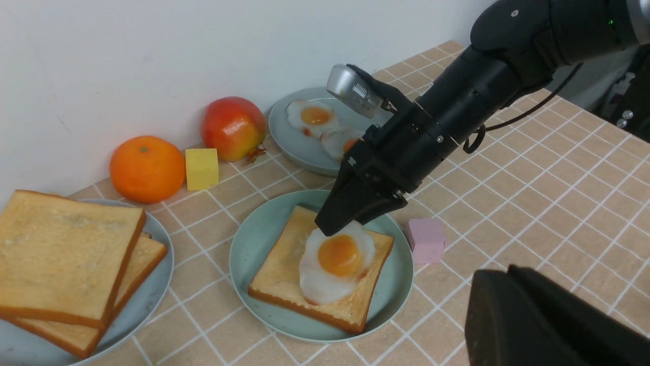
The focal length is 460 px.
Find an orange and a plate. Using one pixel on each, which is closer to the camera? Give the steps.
Orange: pixel (148, 160), depth ≈ 49.5 cm
Plate: pixel (26, 349), depth ≈ 38.3 cm
Comparison: 38.3 < 49.5
Closer to the camera: plate
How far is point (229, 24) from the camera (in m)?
0.531
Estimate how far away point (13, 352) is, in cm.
38.0
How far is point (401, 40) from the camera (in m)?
0.780
